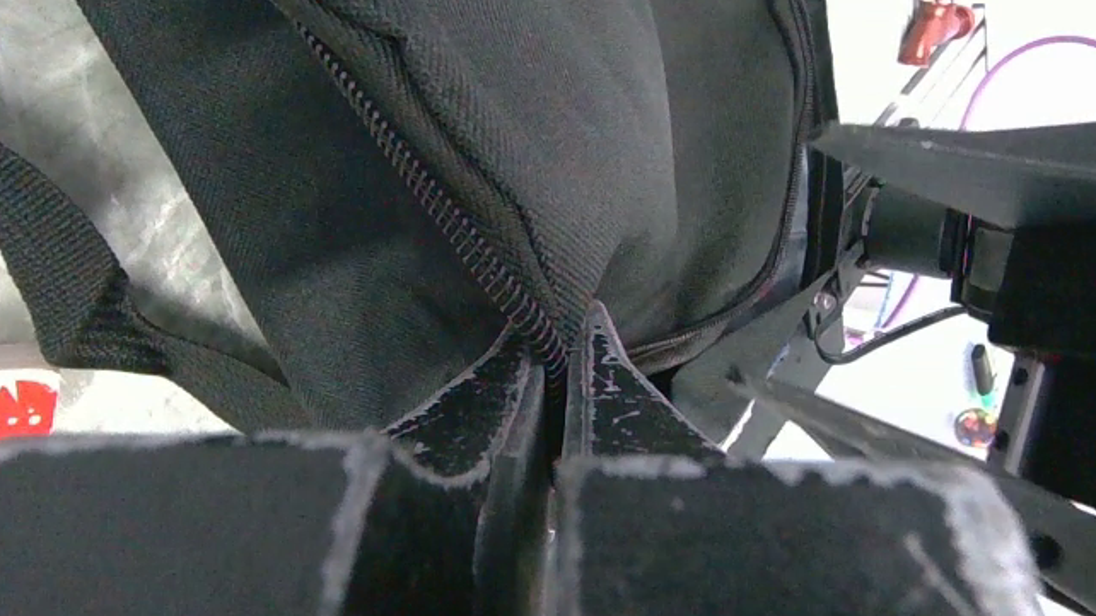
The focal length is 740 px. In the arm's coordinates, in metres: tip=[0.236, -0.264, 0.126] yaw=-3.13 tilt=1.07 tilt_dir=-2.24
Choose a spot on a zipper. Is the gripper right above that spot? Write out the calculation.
Zipper: pixel (499, 282)
Going straight down, the gripper lands at: (378, 266)
Offset right in the image: about -0.014 m (measured parallel to the ground, though from here the point appears right of the landing spot)
Offset up in the image: about 0.007 m (measured parallel to the ground, though from here the point appears below the landing spot)
Image right, in the arm's axes = (cos(yaw), sin(yaw)) = (cos(-3.13), sin(-3.13)) = (-1.000, -0.012)
Image up, in the arm's axes = (-sin(yaw), cos(yaw)) = (0.012, -1.000)
Move = offset right * image right + offset up * image up = -0.014 * (-1.000, -0.012) + 0.007 * (0.012, -1.000) = (0.014, -0.007) m
Goal = tip + move = (0.236, -0.264) + (0.014, -0.007) = (0.250, -0.271) m
Length of the move = sqrt(0.014^2 + (-0.007)^2) = 0.016 m
Lined up (within 0.02 m)? 0.016 < 0.02, so yes
